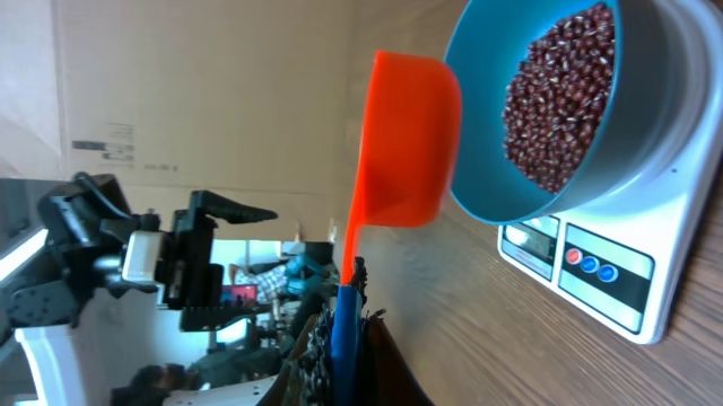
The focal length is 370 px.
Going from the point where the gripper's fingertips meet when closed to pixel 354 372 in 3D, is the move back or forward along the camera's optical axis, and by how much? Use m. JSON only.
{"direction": "back", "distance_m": 0.026}

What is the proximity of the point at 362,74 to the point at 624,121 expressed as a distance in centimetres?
78.6

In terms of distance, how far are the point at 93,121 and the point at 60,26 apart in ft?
0.633

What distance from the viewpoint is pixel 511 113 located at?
0.298 metres

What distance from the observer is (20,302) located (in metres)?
0.365

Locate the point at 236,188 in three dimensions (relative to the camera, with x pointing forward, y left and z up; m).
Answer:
(0.981, 0.326, 0.034)

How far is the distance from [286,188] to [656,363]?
90.5cm

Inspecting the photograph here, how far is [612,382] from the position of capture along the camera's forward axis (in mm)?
262

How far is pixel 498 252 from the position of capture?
387 mm

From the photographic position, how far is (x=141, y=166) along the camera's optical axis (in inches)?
34.92

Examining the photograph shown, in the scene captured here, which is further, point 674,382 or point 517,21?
point 517,21

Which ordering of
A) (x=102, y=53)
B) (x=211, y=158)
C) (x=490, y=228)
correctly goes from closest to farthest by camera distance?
1. (x=490, y=228)
2. (x=102, y=53)
3. (x=211, y=158)

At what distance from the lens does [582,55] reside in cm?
23.4

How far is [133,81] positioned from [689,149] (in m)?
0.950

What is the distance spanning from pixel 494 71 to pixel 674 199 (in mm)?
158

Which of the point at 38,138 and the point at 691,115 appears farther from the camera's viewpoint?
the point at 38,138

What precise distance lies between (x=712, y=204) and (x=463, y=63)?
0.187 metres

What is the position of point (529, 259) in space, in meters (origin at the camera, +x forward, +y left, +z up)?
(0.321, -0.151, -0.052)

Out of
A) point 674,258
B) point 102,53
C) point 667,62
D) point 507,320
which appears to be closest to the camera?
point 667,62

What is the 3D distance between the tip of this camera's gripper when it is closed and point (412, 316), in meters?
0.516

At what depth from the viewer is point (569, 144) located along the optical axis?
9.51 inches

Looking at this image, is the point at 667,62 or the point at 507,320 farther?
the point at 507,320

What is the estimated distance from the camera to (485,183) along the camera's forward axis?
0.287 metres

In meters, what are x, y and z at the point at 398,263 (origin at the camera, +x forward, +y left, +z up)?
(0.644, -0.070, -0.109)

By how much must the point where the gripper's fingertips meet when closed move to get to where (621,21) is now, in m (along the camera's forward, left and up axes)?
(0.061, -0.113, 0.112)

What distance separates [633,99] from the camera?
0.540 feet

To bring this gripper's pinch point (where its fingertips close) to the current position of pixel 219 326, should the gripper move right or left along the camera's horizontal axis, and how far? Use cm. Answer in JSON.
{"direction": "left", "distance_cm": 13.6}
